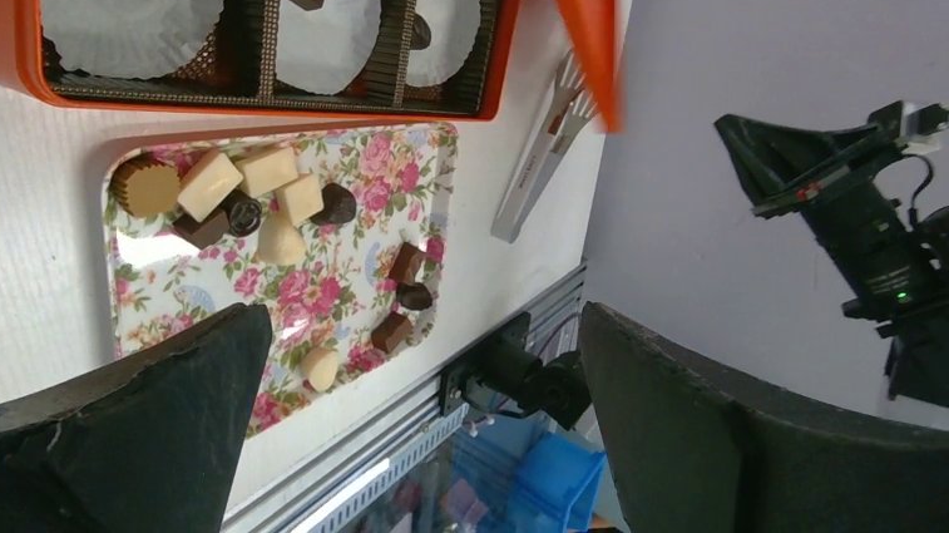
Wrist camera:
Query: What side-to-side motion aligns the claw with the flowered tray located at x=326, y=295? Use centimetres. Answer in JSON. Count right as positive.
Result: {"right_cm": -7.6}
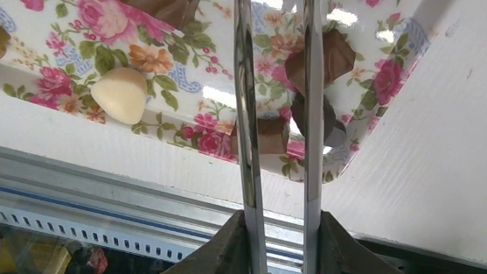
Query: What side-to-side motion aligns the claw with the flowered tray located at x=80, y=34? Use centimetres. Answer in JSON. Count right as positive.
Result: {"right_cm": -11.7}
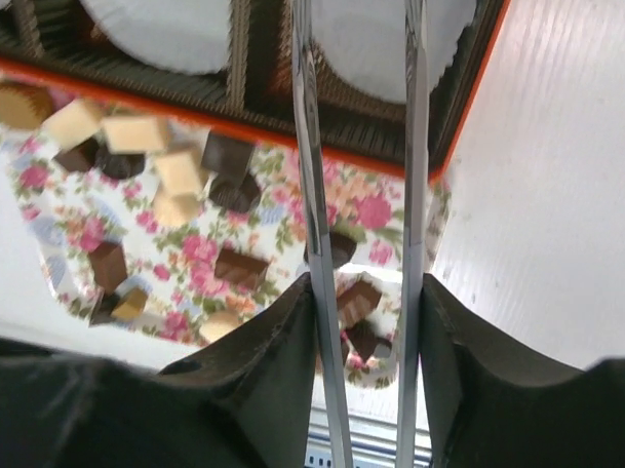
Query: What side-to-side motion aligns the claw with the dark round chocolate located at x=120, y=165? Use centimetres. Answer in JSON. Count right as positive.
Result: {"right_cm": -16.0}
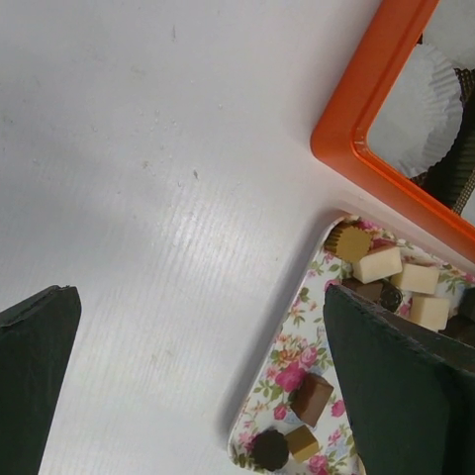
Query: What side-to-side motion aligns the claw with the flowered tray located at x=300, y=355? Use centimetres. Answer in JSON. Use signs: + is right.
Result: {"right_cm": 7.9}
